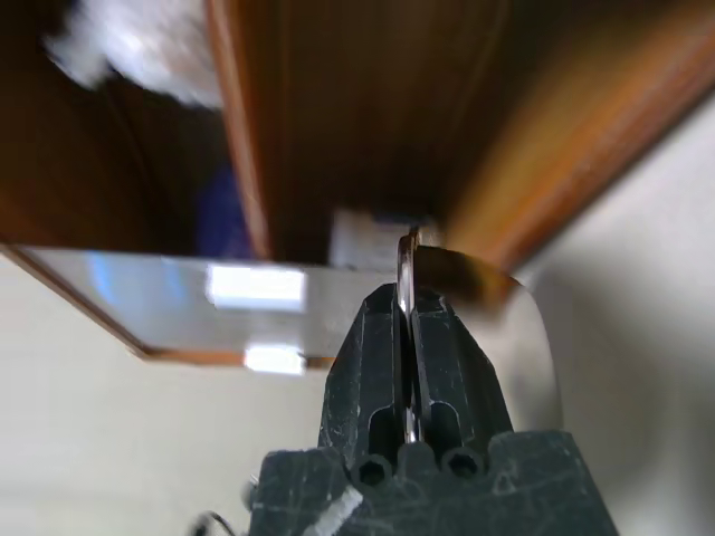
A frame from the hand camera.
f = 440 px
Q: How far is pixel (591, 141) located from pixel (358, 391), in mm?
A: 156
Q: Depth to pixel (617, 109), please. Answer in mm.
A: 161
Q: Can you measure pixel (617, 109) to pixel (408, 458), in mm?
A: 160
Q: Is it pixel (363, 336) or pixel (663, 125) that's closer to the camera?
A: pixel (363, 336)
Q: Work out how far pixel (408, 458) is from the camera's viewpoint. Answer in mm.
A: 62
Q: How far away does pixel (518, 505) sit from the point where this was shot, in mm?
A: 55
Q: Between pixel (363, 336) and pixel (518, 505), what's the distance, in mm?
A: 41
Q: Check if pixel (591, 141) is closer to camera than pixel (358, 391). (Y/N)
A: N
